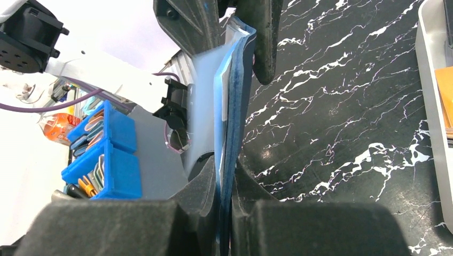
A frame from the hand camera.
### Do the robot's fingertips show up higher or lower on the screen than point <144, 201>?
higher

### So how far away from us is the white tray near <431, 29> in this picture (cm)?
35.3 cm

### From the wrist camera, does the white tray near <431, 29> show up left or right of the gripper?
right

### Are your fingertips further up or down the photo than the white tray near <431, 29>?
down

